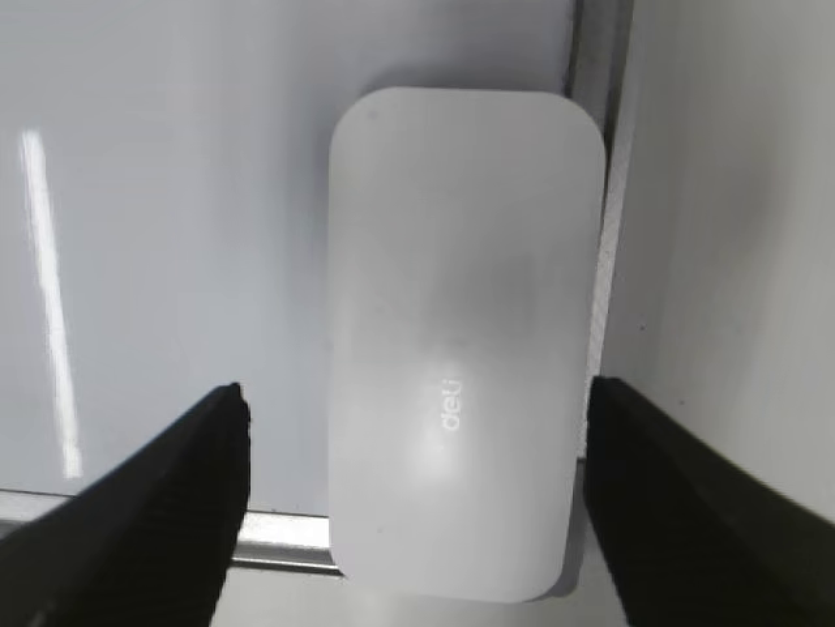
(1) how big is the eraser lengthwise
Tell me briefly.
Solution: Approximately 0.13 m.
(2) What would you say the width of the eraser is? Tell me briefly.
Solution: About 0.06 m, judging by the image.
